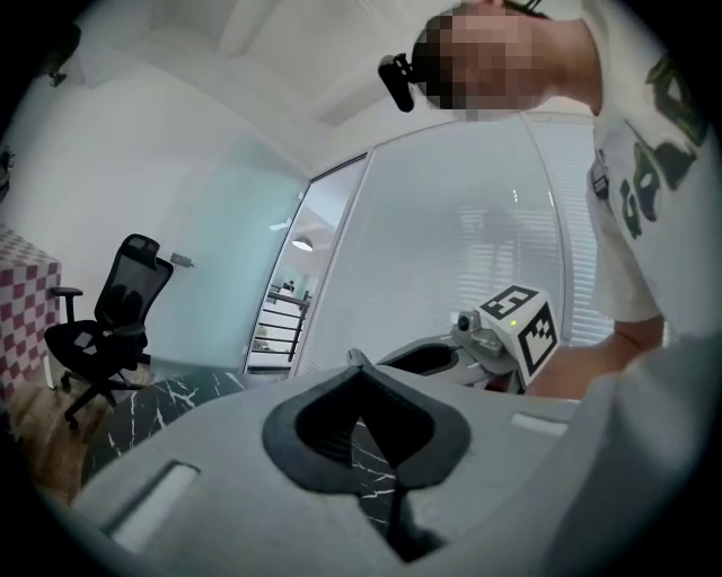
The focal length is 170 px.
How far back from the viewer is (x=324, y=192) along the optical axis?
1.841 meters

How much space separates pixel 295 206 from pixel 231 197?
69.5 cm

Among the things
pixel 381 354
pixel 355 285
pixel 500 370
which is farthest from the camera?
pixel 355 285

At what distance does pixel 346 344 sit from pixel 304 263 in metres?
2.392

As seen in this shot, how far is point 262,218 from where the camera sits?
5.021ft

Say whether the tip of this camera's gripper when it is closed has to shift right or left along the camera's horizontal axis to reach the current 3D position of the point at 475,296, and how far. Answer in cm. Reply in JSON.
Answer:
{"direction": "right", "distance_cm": 39.8}

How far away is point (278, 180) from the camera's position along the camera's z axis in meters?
1.573

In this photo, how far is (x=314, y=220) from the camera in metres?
2.387

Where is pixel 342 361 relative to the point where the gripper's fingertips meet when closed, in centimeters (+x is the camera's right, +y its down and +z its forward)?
(-9.7, 30.9, 67.0)

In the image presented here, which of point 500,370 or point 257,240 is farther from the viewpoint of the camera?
point 257,240

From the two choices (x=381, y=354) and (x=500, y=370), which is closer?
(x=500, y=370)

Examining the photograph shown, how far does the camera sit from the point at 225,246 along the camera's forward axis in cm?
130.1

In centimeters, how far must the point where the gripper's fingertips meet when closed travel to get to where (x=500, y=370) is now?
11.1

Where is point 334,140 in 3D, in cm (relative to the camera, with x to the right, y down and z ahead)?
(-37.1, -206.2, 194.3)

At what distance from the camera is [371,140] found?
1.325m

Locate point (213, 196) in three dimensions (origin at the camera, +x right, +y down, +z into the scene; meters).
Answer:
(-1.320, -0.809, 1.137)

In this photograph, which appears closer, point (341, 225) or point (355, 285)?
point (355, 285)

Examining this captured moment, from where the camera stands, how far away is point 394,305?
0.720 meters

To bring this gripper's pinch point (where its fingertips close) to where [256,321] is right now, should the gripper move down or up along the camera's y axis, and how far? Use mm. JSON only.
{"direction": "down", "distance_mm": 318}

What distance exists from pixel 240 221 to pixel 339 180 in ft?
3.520

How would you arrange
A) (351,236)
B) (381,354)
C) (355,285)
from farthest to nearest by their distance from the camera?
(351,236)
(355,285)
(381,354)

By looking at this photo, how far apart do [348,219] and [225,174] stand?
131.7cm

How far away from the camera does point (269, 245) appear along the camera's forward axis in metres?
1.632

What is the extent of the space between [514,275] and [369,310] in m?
0.605

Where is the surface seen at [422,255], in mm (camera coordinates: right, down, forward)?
(269, -137, 713)

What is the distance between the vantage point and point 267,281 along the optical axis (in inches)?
65.82

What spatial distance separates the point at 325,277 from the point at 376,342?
1.721 ft
